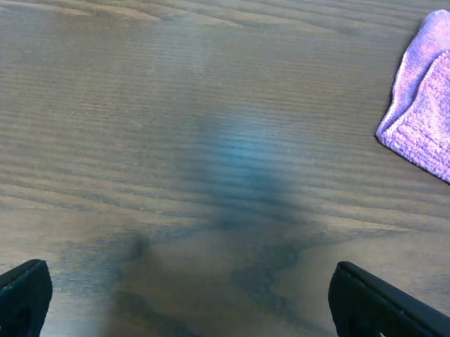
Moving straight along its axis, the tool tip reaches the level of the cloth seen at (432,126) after 145 mm.
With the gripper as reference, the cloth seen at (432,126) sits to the right.
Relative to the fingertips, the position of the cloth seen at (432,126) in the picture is higher.
